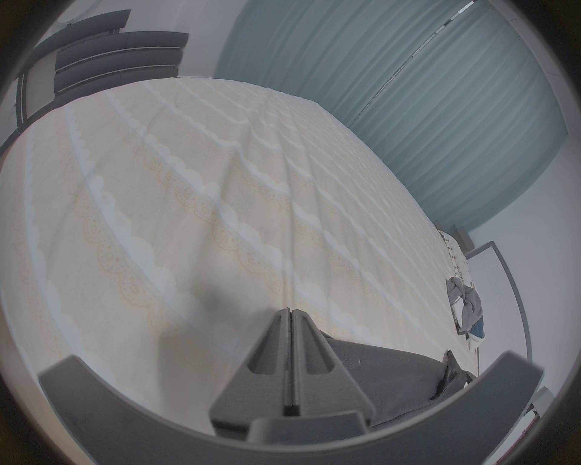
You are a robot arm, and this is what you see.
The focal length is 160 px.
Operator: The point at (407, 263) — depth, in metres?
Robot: 0.304 m.
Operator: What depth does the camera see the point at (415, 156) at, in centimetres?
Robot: 105.2 cm.
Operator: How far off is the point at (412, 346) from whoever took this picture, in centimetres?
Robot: 18.0 cm.
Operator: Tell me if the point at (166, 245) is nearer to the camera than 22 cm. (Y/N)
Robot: Y.
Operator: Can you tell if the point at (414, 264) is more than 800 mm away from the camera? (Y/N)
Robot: N.
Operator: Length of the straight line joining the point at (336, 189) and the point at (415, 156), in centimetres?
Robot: 139.2 cm.
